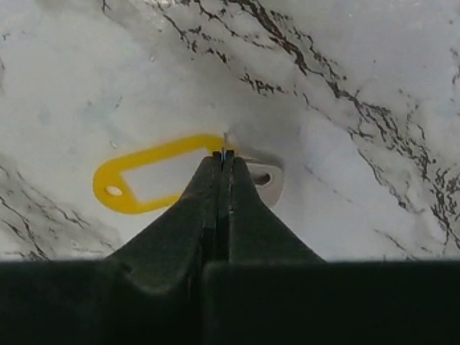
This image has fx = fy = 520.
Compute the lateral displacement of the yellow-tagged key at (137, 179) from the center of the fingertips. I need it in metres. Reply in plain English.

The sideways correction needed to align the end effector with the yellow-tagged key at (137, 179) is 0.029 metres to the left.

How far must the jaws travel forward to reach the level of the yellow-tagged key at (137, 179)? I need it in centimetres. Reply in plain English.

Measured along the approach axis, the fingertips are short of the yellow-tagged key at (137, 179) by 0.7 centimetres.

